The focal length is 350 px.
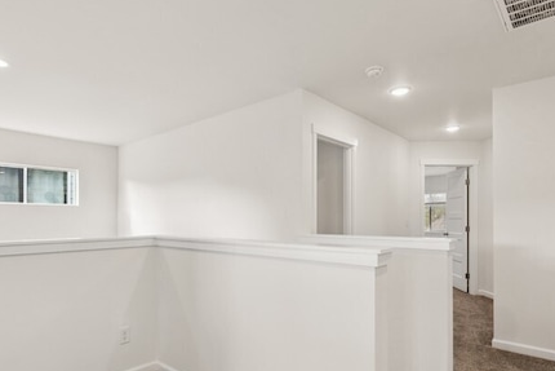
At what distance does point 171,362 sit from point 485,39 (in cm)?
325

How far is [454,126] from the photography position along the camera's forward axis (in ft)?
16.1

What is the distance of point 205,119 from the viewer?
4349mm

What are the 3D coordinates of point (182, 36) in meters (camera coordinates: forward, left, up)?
(2.43, 0.65, 1.00)

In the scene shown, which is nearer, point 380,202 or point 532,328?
point 532,328

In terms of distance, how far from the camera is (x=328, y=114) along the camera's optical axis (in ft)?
12.3

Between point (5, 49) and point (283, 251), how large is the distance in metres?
2.49

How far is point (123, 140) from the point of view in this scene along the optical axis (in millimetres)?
5528

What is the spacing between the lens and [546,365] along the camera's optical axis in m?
2.89

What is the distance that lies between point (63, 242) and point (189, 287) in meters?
0.89

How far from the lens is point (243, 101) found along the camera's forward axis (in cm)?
371

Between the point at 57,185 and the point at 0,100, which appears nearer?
the point at 0,100

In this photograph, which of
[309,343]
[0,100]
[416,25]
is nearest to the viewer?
[309,343]

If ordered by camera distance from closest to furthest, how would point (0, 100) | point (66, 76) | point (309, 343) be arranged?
point (309, 343) < point (66, 76) < point (0, 100)

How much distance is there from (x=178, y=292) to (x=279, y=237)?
120cm

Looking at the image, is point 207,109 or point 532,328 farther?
point 207,109

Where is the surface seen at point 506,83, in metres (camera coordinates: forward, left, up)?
(3.36, -2.08, 0.91)

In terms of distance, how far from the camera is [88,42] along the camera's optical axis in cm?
246

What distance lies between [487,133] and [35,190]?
675cm

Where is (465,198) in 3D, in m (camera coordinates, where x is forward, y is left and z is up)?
(5.86, -3.07, -0.24)

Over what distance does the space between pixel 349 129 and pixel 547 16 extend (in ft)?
6.74

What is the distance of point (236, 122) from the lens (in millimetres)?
3939

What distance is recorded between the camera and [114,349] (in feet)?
7.98
